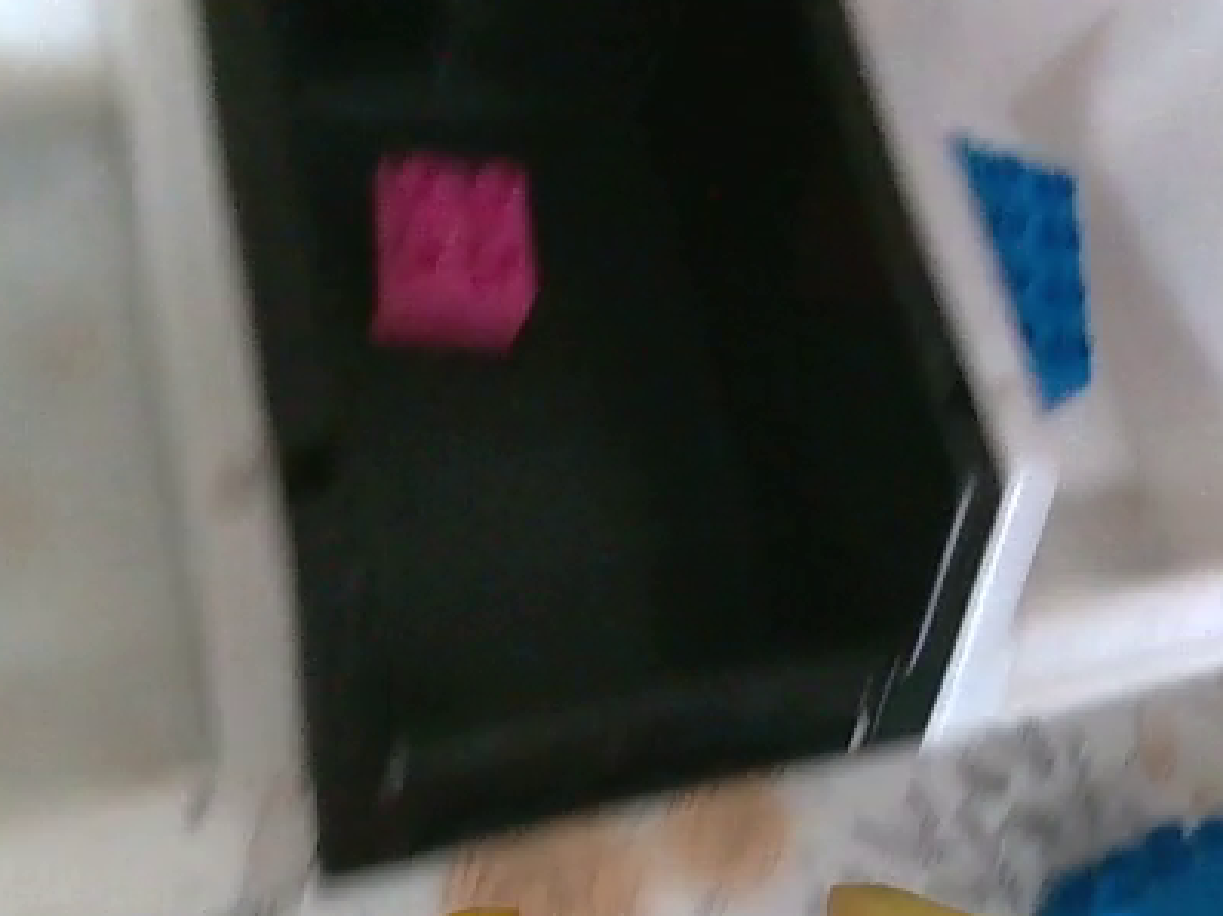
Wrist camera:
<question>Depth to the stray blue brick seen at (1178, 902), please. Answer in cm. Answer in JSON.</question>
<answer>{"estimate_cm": 25.1}</answer>
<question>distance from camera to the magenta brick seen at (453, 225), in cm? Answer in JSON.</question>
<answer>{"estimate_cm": 24.9}</answer>
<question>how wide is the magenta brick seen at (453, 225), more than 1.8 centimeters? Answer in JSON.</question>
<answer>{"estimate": true}</answer>
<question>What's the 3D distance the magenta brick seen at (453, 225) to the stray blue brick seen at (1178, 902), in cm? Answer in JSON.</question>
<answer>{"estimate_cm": 20.8}</answer>
